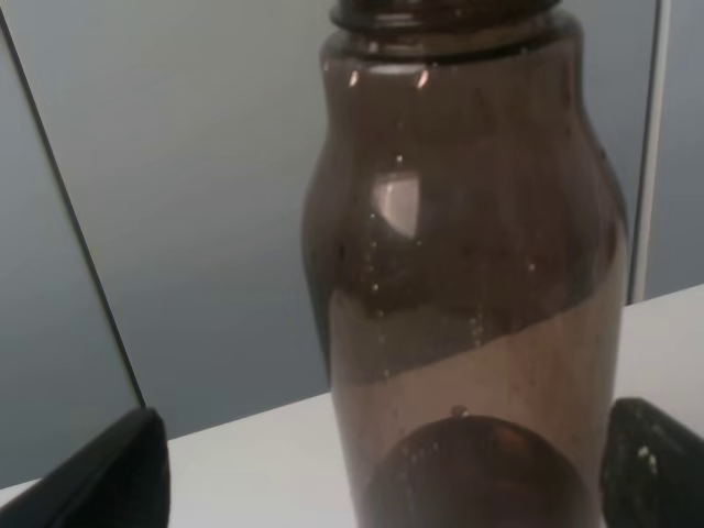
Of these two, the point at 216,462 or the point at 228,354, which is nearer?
the point at 216,462

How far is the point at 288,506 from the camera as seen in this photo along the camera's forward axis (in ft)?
0.94

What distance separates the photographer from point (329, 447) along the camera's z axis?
316 mm

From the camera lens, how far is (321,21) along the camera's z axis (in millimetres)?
418

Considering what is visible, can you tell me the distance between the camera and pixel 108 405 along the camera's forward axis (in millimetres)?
494

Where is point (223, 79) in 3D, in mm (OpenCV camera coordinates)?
(-79, -112, 418)

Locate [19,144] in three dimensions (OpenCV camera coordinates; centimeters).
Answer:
(-19.6, -6.8, 39.9)

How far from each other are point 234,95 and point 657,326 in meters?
0.28

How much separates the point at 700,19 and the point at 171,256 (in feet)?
1.32

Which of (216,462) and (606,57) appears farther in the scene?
(606,57)

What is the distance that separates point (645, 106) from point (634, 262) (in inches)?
5.29

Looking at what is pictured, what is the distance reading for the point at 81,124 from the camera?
1.334 ft

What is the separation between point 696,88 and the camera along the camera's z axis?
1.632 feet

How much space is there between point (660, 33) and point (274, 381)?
380 millimetres

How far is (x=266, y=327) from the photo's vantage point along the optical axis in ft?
1.66

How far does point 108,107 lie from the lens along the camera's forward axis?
0.41 metres

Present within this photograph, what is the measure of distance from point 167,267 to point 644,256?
1.258 ft

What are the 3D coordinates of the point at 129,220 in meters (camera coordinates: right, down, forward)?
(-0.145, -0.026, 0.440)

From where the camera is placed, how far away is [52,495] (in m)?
0.08

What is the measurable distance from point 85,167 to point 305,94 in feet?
0.48
